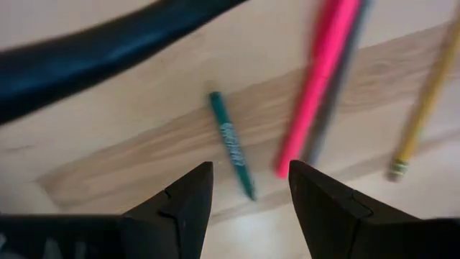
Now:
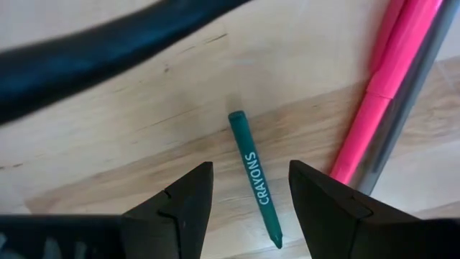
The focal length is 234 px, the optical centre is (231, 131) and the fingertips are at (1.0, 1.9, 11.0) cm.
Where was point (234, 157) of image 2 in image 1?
[213, 129]
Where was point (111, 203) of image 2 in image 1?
[115, 174]
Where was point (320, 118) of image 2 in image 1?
[277, 95]
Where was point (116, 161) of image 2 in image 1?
[117, 138]
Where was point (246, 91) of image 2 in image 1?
[221, 76]
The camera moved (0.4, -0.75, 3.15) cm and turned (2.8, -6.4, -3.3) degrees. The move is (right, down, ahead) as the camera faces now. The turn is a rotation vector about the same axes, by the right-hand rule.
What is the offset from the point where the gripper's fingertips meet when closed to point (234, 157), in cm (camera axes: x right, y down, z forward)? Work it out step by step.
Same point in image 1: (213, 129)
Lens distortion: small
With the camera's turn undone = (213, 129) rotated by (-2.8, 6.4, 3.3) degrees = (239, 140)
Parallax in y = 140 − 157 = -17 px
Pixels from centre = 140 − 131 = 9 px
Depth = (focal length × move down − pixels from centre × move ahead) ÷ parallax = (234 × (-0.75) − 9 × 3.15) ÷ (-17) = (-175.5 − 28.35) ÷ (-17) = -203.85 ÷ (-17) = 12.0 cm
Right of the camera = (x − centre x) × depth ÷ focal length = (234 − 231) × 12.0 ÷ 234 = 0.2 cm
Down from the camera = (y − centre y) × depth ÷ focal length = (157 − 131) × 12.0 ÷ 234 = 1.3 cm
Offset = (right, down, depth) − fingertips = (0.2, 1.3, 12.0) − (1.0, 1.9, 11.0) = (-0.8, -0.6, 1.0) cm
Between the fingers? maybe
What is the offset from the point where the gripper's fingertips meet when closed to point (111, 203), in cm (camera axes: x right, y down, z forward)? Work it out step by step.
Same point in image 1: (115, 174)
Lens distortion: small
With the camera's turn undone = (115, 174) rotated by (-2.8, 6.4, 3.3) degrees = (143, 178)
Parallax in x = 143 − 111 = 32 px
Pixels from centre = 143 − 231 = -88 px
Depth = (focal length × move right − pixels from centre × move ahead) ÷ parallax = (234 × 0.4 − (-88) × 3.15) ÷ 32 = (93.6 − (-277.2)) ÷ 32 = 370.8 ÷ 32 = 11.6 cm
Right of the camera = (x − centre x) × depth ÷ focal length = (111 − 231) × 11.6 ÷ 234 = -5.9 cm
Down from the camera = (y − centre y) × depth ÷ focal length = (203 − 131) × 11.6 ÷ 234 = 3.6 cm
Offset = (right, down, depth) − fingertips = (-5.9, 3.6, 11.6) − (1.0, 1.9, 11.0) = (-6.9, 1.7, 0.6) cm
Between the fingers? no
